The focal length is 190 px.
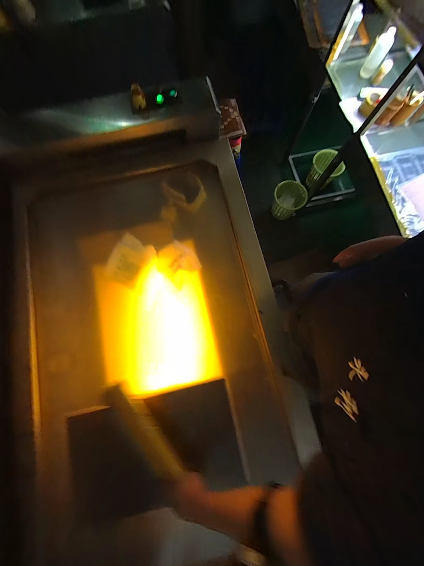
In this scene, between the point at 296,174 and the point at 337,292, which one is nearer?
the point at 337,292

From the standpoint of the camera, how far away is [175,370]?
80.8 centimetres

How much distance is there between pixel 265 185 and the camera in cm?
210.7

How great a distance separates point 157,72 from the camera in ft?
3.856

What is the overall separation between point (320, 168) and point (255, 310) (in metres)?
1.641

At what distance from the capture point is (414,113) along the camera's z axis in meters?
1.005

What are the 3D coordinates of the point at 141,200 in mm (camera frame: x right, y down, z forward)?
(-320, -374, 879)

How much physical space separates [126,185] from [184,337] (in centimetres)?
69.6

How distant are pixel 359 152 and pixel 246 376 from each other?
140.5 cm

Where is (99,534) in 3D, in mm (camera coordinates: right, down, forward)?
(-360, 801, 620)

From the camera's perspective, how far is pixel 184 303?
0.872 m

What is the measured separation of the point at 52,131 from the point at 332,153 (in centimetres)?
198.2

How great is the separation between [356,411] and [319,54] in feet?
5.992

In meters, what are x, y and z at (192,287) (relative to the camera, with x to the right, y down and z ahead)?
(-0.083, 0.020, 0.853)

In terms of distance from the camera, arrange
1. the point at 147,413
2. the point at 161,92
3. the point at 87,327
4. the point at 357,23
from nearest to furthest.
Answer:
the point at 147,413 → the point at 161,92 → the point at 87,327 → the point at 357,23

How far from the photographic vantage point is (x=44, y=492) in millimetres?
632

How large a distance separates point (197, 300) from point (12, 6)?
4.388ft

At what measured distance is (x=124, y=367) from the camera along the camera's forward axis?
78.3cm

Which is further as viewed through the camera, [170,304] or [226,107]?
[226,107]

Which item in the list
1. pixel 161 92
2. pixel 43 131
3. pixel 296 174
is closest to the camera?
pixel 161 92

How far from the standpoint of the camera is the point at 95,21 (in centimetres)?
88.8

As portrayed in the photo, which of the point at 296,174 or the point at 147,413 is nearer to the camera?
the point at 147,413

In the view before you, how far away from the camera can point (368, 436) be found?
0.332 m
